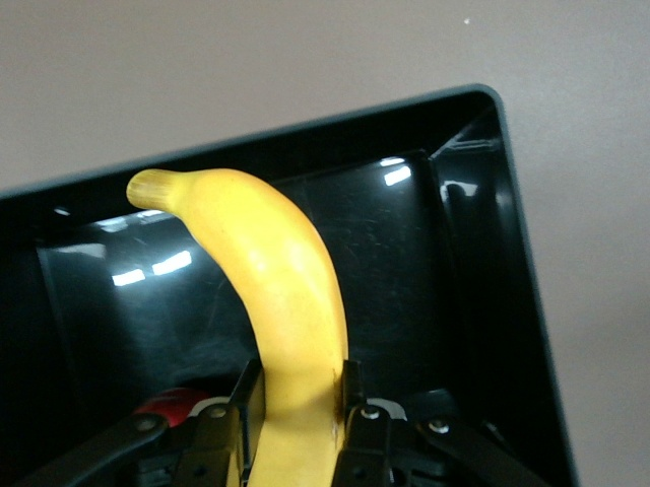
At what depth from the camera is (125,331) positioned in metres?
0.293

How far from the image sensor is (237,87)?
0.287 metres

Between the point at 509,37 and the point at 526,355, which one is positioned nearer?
the point at 526,355

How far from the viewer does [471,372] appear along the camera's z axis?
0.970 feet

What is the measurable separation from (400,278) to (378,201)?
0.060 m

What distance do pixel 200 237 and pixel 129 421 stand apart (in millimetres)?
67

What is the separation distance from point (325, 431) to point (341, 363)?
2.5cm

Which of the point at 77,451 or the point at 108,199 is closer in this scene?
the point at 77,451

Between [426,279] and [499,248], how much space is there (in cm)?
7.5

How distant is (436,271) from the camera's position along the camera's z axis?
0.293m

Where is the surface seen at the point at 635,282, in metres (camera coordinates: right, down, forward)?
(0.234, 0.027, 0.298)

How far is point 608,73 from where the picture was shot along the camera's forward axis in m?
0.291

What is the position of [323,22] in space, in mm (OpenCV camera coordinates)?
(-4, -165, 286)

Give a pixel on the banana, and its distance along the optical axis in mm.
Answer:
(275, 295), 140 mm

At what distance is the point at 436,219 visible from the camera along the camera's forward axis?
0.291m

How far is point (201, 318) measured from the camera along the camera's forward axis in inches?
11.53

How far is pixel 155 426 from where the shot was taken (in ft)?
0.357

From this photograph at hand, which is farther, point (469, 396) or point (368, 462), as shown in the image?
point (469, 396)
